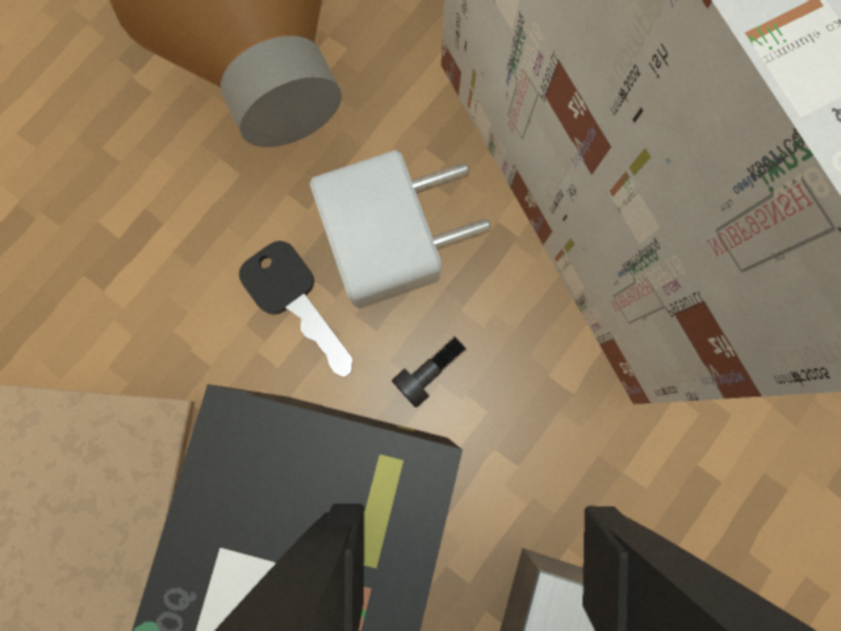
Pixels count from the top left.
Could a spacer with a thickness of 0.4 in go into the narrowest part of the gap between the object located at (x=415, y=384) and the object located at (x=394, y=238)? yes
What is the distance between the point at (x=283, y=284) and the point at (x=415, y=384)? around 2.1 in
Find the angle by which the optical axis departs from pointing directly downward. around 9 degrees
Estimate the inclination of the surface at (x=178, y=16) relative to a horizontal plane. around 54 degrees
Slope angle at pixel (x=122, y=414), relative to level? around 9 degrees
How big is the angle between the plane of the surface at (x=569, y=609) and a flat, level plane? around 0 degrees
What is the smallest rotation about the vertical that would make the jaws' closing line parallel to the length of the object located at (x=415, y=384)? around 43 degrees
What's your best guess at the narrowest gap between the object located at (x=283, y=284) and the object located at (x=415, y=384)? around 0.5 in
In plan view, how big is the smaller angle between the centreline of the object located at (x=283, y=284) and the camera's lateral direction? around 53 degrees
